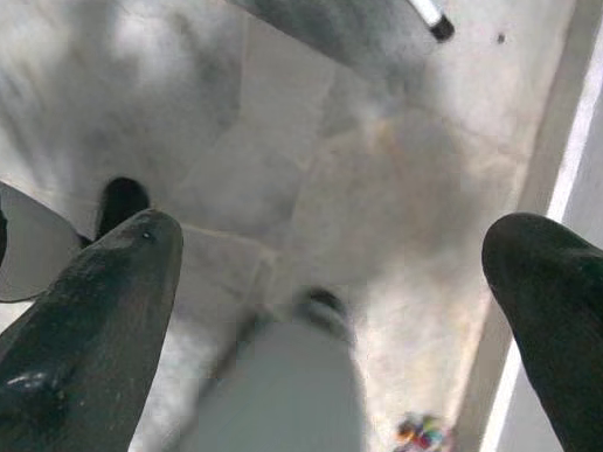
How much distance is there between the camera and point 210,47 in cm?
64.5

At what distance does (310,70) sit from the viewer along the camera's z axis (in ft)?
2.124

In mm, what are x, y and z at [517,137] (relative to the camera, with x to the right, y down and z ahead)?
(296, -122, 653)

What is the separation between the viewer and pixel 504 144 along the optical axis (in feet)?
2.143

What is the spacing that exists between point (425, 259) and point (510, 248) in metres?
0.577

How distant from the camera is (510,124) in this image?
65.3cm

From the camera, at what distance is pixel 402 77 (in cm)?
64.9

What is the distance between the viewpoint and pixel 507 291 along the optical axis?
0.312 feet

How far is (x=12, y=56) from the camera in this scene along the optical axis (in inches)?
25.47

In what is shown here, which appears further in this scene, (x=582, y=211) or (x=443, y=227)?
(x=443, y=227)

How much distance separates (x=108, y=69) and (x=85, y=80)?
1.35 inches

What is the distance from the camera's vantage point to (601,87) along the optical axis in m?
0.564

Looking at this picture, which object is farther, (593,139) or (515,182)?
(515,182)

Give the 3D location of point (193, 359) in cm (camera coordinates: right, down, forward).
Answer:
(-14.7, 18.1, 65.0)

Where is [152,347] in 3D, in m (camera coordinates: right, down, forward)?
(-0.026, 0.021, 0.082)

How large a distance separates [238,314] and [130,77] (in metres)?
0.361

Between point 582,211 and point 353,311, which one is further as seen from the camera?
point 353,311

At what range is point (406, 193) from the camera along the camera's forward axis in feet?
2.140

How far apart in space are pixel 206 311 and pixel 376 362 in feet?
0.796

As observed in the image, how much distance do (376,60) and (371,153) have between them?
13.0 centimetres

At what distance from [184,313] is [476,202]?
0.427 metres
